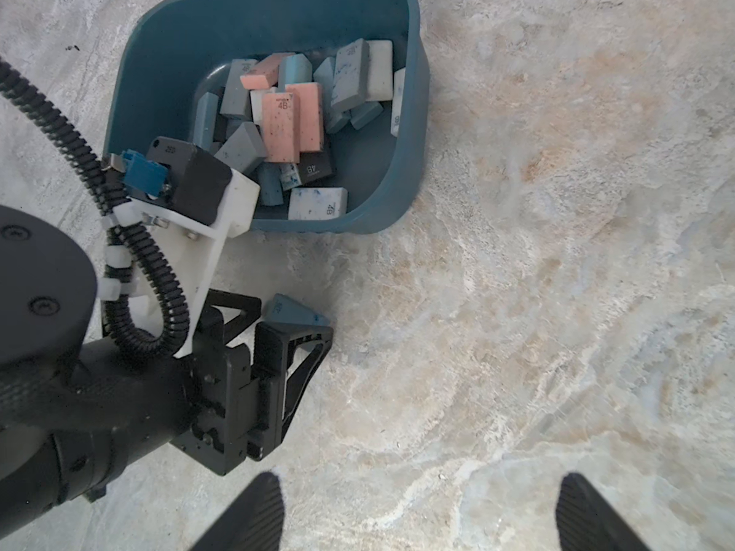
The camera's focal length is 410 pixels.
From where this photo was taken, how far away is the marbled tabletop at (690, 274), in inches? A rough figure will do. approximately 8 inches
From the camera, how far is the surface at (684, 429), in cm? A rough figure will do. approximately 20 centimeters
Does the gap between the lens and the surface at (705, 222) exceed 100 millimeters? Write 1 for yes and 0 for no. 1
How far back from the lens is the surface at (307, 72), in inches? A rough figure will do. approximately 13 inches
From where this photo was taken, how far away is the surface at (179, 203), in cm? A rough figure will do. approximately 20 centimeters
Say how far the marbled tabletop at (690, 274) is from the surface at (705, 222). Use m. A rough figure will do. approximately 0.03 meters
